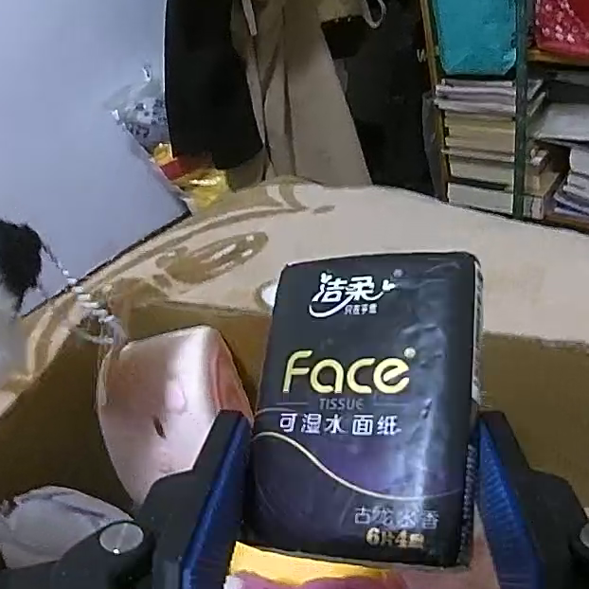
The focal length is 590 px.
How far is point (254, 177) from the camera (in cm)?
122.4
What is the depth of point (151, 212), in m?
1.347
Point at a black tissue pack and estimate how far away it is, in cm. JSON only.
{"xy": [365, 457], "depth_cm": 10.5}
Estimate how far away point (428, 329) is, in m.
0.114
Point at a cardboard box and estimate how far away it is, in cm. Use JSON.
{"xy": [571, 401], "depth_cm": 21.0}
